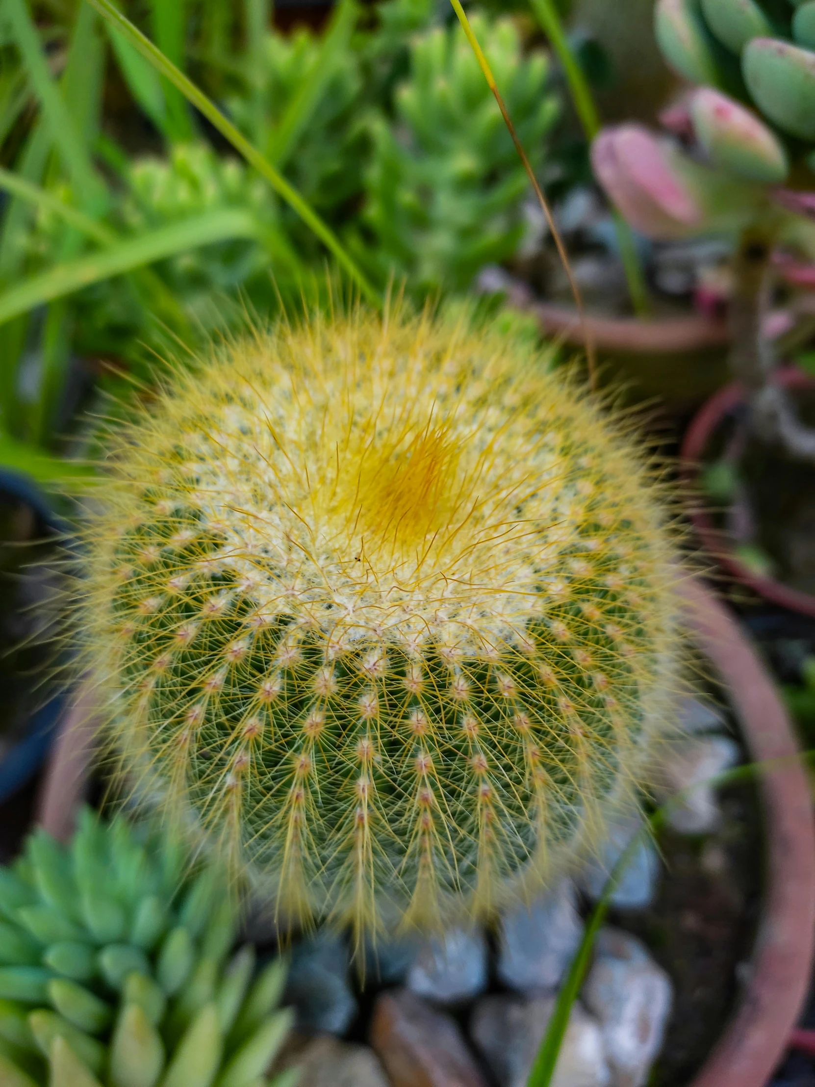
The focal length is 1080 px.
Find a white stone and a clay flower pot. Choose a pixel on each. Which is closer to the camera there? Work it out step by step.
White stone: at (539, 940), depth ≈ 23.7 cm
Clay flower pot: at (650, 350), depth ≈ 32.2 cm
Compare the depths: 23.7 < 32.2
Answer: white stone
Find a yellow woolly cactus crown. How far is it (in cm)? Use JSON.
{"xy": [383, 616], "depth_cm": 17.7}
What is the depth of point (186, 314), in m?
0.27
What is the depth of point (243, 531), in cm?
18.5
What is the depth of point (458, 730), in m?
0.18
